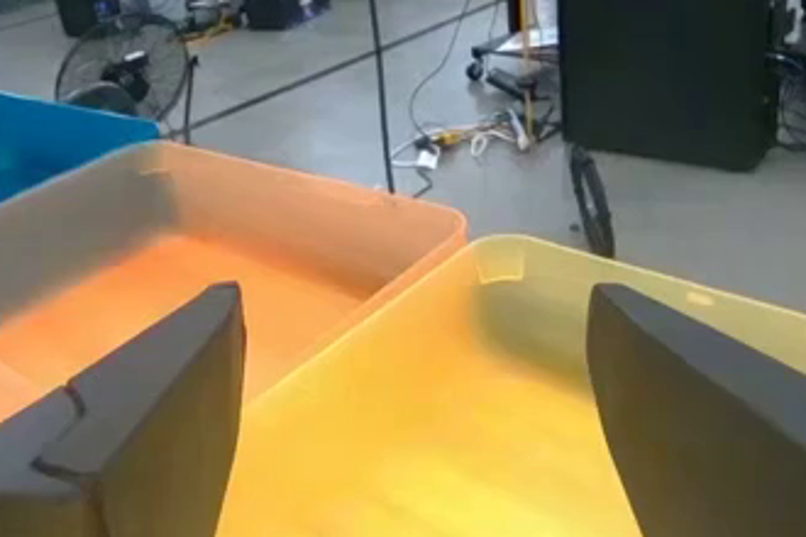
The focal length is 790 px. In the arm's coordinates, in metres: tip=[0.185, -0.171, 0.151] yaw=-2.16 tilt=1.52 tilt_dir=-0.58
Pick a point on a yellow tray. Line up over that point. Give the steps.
Yellow tray: pixel (428, 496)
Going straight down, the gripper lands: below the picture
Offset right in the picture ≈ -0.001 m
Offset up in the picture ≈ 0.134 m
Picture right, in the arm's axes = (cos(yaw), sin(yaw)) = (cos(-2.16), sin(-2.16)) = (-0.556, -0.831)
Picture up, in the arm's axes = (-sin(yaw), cos(yaw)) = (0.831, -0.556)
Move = offset right × picture right + offset up × picture up = -0.001 × (-0.556, -0.831) + 0.134 × (0.831, -0.556) = (0.112, -0.074) m
Target = tip + move = (0.185, -0.171) + (0.112, -0.074) = (0.297, -0.245) m
Length of the move = √(0.112² + (-0.074)²) = 0.134 m
Lined up already (within 0.02 m)? 0.134 ≥ 0.02, so no
